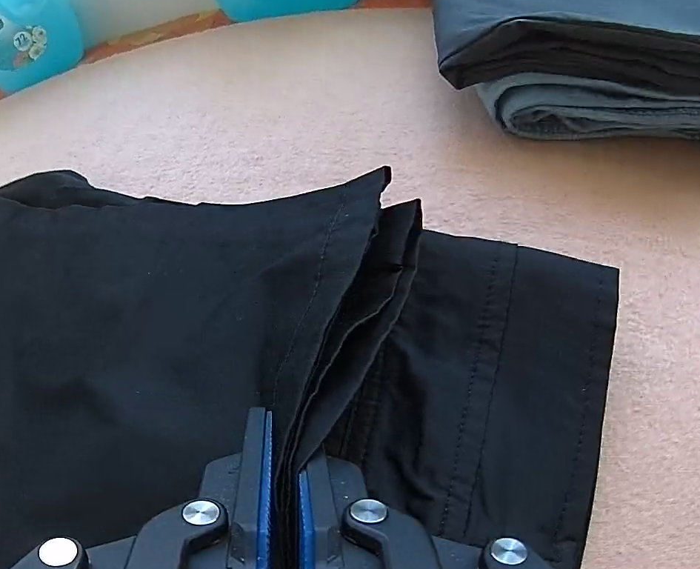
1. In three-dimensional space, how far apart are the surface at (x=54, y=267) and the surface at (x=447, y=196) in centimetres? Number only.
22.9
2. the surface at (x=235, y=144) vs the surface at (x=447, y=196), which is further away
surface at (x=235, y=144)
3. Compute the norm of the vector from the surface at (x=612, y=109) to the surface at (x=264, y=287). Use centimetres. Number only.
25.1
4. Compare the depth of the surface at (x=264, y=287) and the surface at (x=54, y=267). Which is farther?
surface at (x=54, y=267)
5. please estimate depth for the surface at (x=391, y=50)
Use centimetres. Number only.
35.1
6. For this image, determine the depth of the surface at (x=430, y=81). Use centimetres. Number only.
32.1
